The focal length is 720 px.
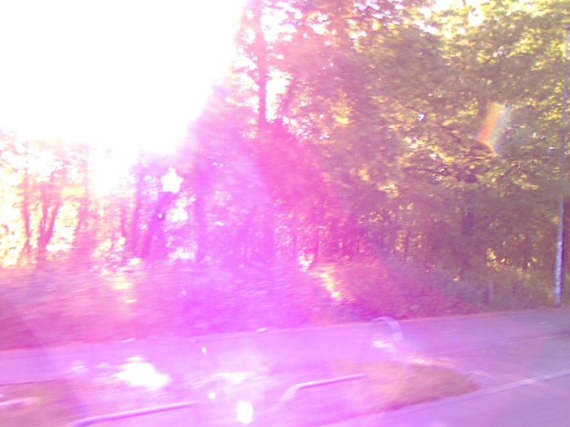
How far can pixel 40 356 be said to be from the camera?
9.29m

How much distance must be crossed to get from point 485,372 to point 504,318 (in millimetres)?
8369

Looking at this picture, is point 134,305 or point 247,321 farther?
point 247,321

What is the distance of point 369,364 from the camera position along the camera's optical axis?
10045mm

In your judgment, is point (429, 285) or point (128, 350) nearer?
point (128, 350)

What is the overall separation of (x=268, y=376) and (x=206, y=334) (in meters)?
4.05

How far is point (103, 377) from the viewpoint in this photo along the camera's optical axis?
826 centimetres

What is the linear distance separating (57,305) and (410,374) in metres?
5.20

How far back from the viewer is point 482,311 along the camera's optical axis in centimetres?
1989

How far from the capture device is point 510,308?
21.3 m

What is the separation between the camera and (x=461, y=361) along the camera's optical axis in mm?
11428

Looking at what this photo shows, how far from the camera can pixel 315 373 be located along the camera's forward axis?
9.18 metres

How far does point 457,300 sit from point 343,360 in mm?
10621

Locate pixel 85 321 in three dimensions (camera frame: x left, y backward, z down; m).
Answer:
(3.10, -10.89, 1.61)

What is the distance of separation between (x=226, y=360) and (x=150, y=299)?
2.96m

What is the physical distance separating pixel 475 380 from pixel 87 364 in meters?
4.95

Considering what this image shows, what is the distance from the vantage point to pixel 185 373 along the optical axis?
887cm

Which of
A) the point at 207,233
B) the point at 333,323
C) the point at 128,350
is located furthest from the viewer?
the point at 207,233

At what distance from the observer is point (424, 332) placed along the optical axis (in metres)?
14.8

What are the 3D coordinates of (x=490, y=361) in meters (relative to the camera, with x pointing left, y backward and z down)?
(-3.09, -11.56, 2.19)

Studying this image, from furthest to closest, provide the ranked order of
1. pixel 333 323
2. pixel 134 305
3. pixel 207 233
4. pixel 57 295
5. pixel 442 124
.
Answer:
pixel 207 233 > pixel 442 124 > pixel 333 323 > pixel 134 305 > pixel 57 295

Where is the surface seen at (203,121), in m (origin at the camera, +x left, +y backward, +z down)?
(1.54, -13.59, -1.66)

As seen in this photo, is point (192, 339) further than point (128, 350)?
Yes
